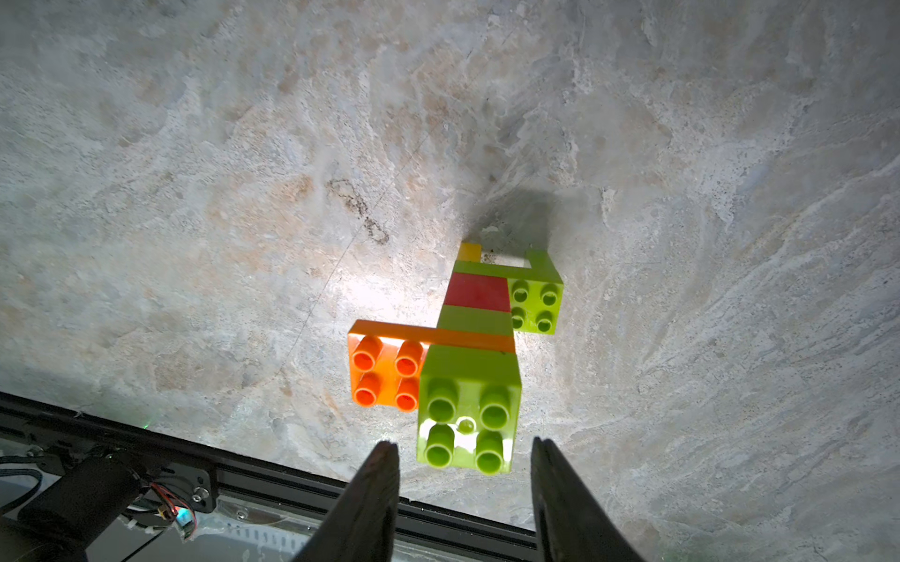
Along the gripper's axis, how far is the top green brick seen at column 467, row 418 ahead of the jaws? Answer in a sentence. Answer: Only counting the approach direction, the top green brick seen at column 467, row 418 is forward of the fingertip plane by 13mm.
